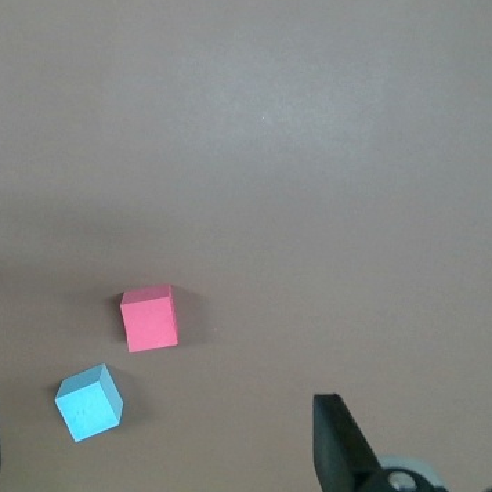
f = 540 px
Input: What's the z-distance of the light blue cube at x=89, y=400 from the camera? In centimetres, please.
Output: Somewhere near 63.7 cm.
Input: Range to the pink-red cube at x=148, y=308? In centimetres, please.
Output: It's about 62.5 cm away.
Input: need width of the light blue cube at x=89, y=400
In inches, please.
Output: Approximately 2.8 in.
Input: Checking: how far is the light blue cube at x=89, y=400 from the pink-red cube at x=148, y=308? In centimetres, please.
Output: About 13.4 cm apart.
